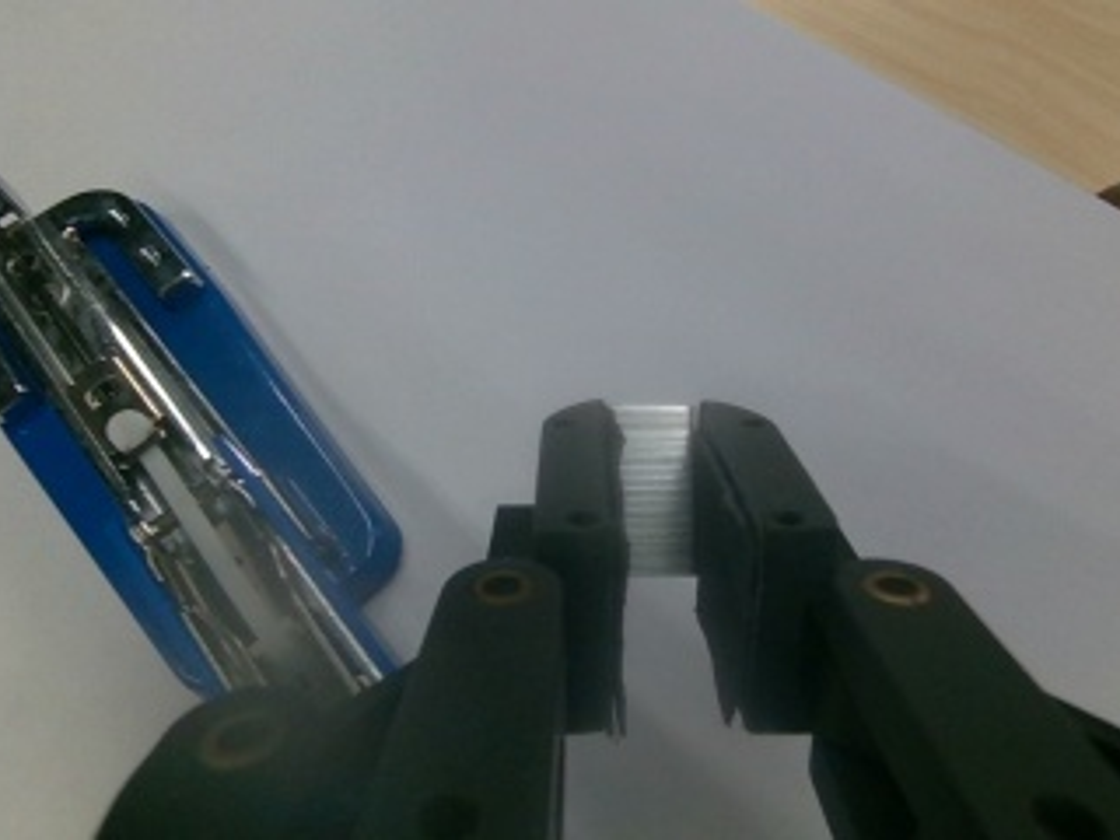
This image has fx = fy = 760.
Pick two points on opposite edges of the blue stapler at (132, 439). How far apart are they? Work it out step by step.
Physical size ≈ 5.3 cm
Edges: (54, 499), (256, 348)
Size in the image = √((256 − 54)² + (499 − 348)²) = 252 px
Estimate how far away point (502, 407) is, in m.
0.173
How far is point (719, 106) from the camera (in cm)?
20.5
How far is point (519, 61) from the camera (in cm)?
22.0
